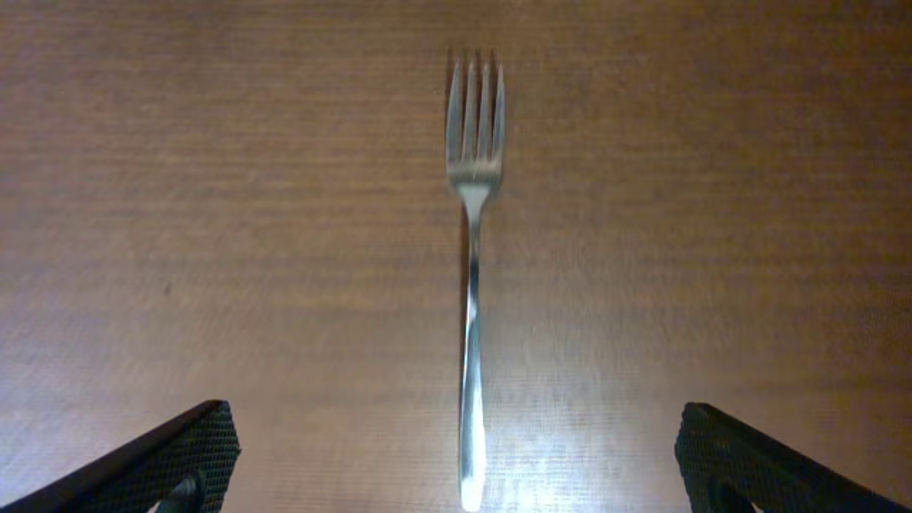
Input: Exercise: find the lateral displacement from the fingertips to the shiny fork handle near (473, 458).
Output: 1.0 cm right
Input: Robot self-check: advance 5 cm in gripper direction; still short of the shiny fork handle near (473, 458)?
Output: Yes
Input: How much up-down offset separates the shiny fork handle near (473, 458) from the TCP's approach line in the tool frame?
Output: 11.4 cm down
